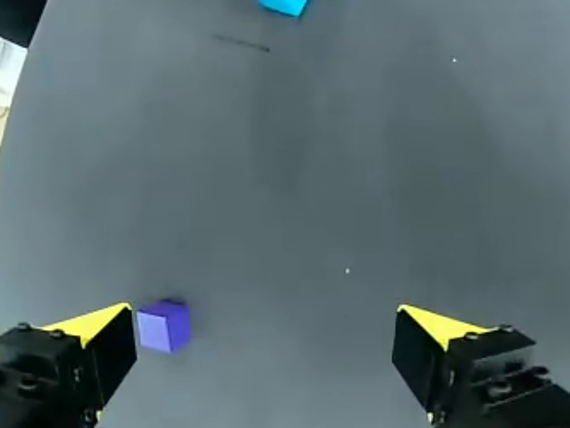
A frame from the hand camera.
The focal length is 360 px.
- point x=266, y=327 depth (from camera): 9.9 in.
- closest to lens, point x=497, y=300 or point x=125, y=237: Point x=497, y=300.
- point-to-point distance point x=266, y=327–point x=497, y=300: 6.3 in.
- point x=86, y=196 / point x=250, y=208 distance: 6.8 in.
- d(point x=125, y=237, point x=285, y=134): 6.5 in.
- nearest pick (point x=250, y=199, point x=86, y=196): Point x=250, y=199.
